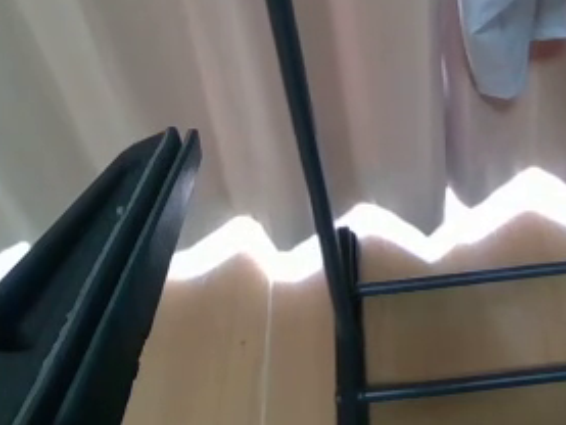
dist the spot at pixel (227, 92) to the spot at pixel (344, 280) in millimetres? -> ~302 millimetres
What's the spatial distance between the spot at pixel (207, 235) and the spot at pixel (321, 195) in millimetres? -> ~415 millimetres
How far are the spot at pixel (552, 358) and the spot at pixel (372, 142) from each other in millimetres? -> ~387 millimetres
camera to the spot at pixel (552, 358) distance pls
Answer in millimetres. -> ~843 millimetres
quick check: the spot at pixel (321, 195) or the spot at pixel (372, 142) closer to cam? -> The spot at pixel (321, 195)
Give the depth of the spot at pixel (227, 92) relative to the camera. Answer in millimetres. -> ~914 millimetres
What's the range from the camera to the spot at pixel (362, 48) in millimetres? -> ~845 millimetres
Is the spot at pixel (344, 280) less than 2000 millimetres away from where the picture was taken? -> Yes
